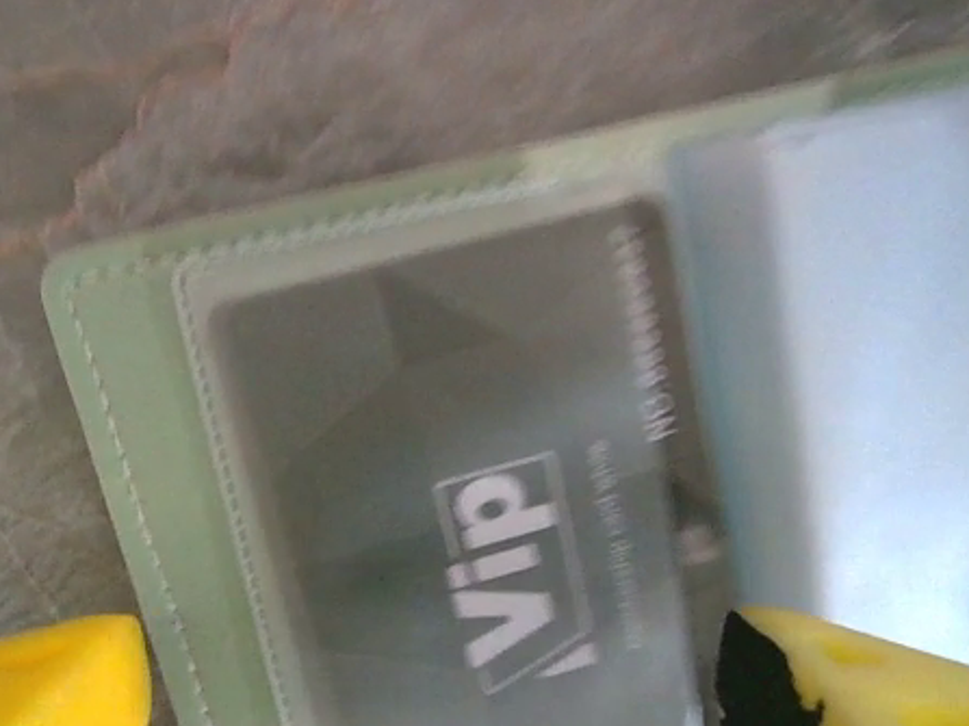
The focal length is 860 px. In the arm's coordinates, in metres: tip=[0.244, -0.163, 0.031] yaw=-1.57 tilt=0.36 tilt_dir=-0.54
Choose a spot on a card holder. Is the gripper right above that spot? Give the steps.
Card holder: at (137, 447)
Where the gripper would land: (401, 577)
Error right in the image ≈ -0.033 m
Error up in the image ≈ 0.020 m
Image right, in the arm's axes = (cos(yaw), sin(yaw)) = (cos(-1.57), sin(-1.57)) = (0.001, -1.000)
Image up, in the arm's axes = (-sin(yaw), cos(yaw)) = (1.000, 0.001)
Move = error right × image right + error up × image up = -0.033 × (0.001, -1.000) + 0.020 × (1.000, 0.001) = (0.020, 0.033) m
New position = tip + move = (0.244, -0.163) + (0.020, 0.033) = (0.264, -0.130) m
Length of the move = √(0.020² + 0.033²) = 0.039 m
Lined up (within 0.02 m)? 0.039 ≥ 0.02, so no
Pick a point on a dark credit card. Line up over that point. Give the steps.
Dark credit card: at (484, 566)
Where the gripper would land: (401, 577)
Error right in the image ≈ 0.012 m
Error up in the image ≈ 0.001 m
Image right, in the arm's axes = (cos(yaw), sin(yaw)) = (cos(-1.57), sin(-1.57)) = (0.001, -1.000)
Image up, in the arm's axes = (-sin(yaw), cos(yaw)) = (1.000, 0.001)
Move = error right × image right + error up × image up = 0.012 × (0.001, -1.000) + 0.001 × (1.000, 0.001) = (0.001, -0.012) m
New position = tip + move = (0.244, -0.163) + (0.001, -0.012) = (0.245, -0.175) m
Length of the move = √(0.001² + (-0.012)²) = 0.012 m
Already lined up (within 0.02 m)? 0.012 < 0.02, so yes
